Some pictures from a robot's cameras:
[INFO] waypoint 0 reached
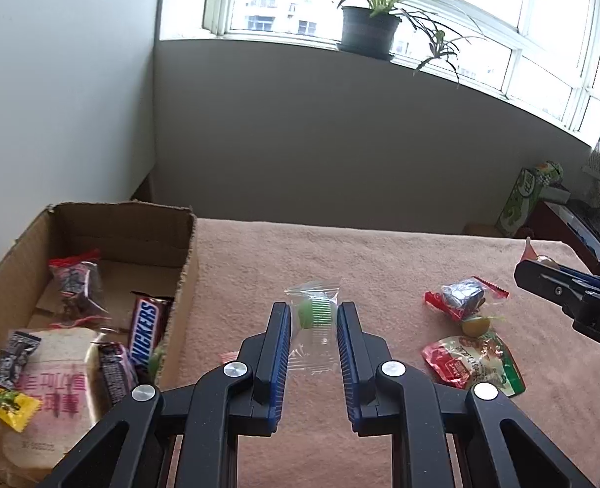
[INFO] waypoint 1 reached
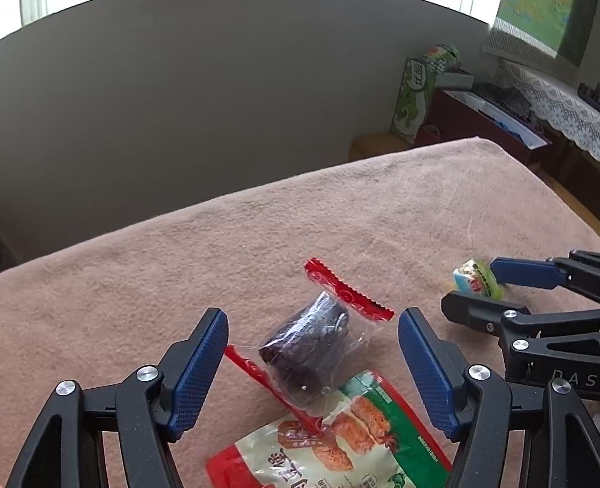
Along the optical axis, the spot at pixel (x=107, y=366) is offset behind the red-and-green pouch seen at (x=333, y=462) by 28 mm.
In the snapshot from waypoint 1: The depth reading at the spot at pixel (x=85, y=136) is 458 mm.
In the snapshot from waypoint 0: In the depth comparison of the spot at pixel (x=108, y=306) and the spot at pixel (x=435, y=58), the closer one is the spot at pixel (x=108, y=306).
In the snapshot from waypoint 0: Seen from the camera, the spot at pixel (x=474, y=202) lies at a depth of 857 mm.
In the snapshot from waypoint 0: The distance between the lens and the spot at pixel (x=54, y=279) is 192 mm.
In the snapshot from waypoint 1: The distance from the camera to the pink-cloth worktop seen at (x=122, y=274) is 172 mm.
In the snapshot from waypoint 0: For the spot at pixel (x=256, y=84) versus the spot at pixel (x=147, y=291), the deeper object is the spot at pixel (x=256, y=84).
